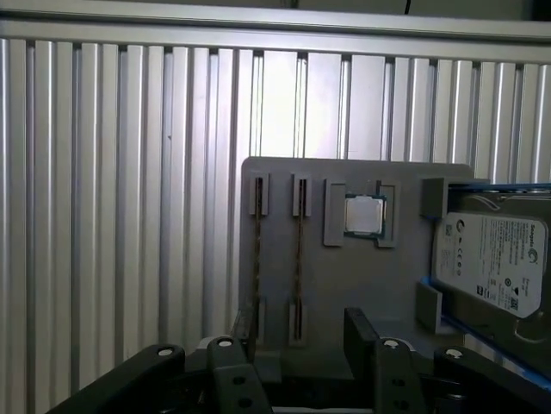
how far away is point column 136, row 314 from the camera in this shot About 0.309 m.
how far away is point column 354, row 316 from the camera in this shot About 0.138 m.
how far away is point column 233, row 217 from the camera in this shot About 0.306 m.
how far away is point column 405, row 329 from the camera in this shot About 0.307 m.
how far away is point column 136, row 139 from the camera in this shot About 0.301 m.
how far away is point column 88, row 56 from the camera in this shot About 0.296 m.
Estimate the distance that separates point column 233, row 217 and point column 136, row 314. About 0.126 m.
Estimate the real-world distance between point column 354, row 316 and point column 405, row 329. About 0.200 m.
